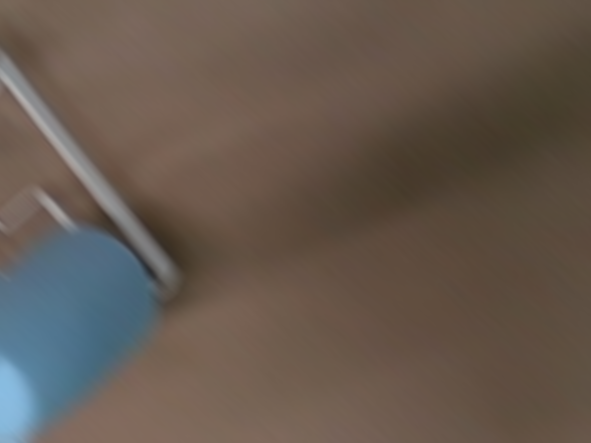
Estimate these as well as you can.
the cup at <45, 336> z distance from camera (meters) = 0.367
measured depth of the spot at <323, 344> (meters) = 0.496
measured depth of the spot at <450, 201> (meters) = 0.438
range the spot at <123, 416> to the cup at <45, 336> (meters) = 0.202
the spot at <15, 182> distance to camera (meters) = 0.472
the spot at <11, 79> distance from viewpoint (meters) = 0.440
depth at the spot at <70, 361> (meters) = 0.374
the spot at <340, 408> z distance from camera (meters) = 0.519
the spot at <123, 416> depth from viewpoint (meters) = 0.552
